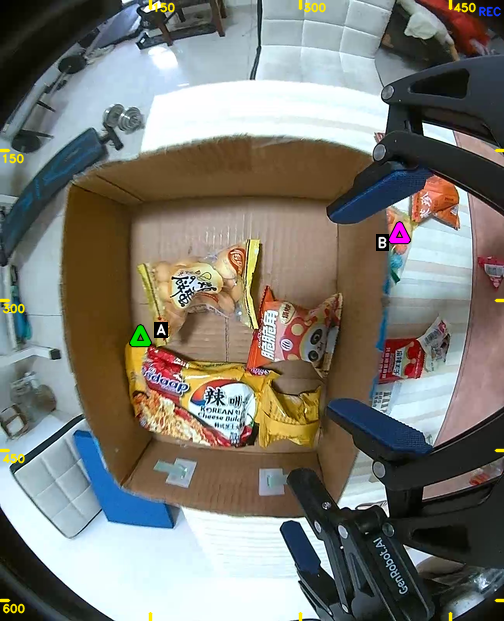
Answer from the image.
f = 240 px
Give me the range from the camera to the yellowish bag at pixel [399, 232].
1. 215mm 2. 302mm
1
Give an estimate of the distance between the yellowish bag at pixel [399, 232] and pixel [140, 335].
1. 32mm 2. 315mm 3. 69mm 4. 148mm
2
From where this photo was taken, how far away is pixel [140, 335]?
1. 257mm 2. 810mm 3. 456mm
1
